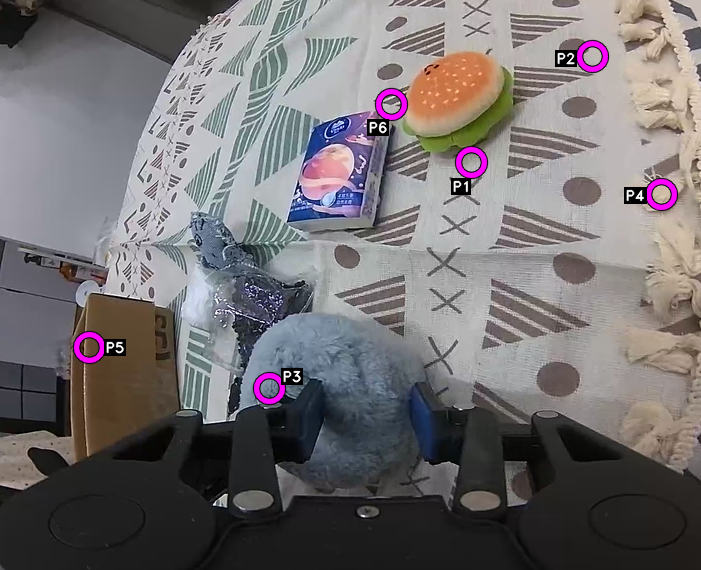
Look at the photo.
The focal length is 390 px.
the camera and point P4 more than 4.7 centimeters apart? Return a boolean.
True
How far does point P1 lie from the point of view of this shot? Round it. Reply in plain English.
The depth is 18 centimeters.
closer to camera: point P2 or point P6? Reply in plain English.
The closer one is point P2.
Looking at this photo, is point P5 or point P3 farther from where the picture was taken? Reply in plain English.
Probably point P5.
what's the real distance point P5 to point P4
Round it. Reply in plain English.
Around 41 centimeters.
